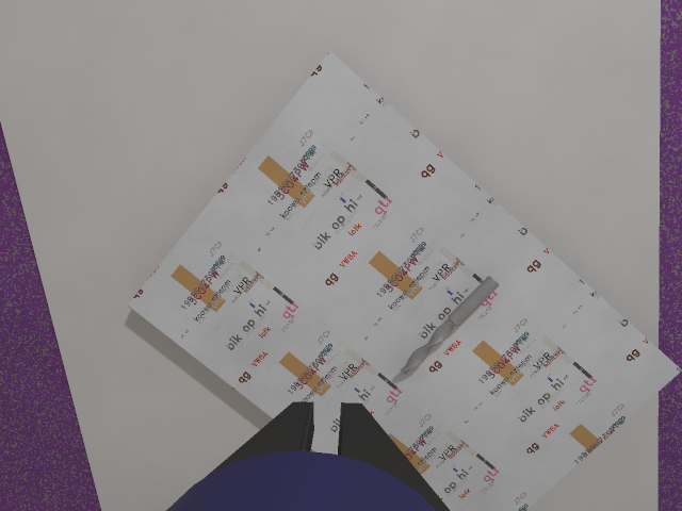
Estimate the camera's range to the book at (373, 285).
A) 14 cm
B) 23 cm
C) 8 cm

B

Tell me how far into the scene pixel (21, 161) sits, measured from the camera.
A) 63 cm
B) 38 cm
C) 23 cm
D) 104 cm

C

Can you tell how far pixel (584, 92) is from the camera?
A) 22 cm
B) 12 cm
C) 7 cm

A

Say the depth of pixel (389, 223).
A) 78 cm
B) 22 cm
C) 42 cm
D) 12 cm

B

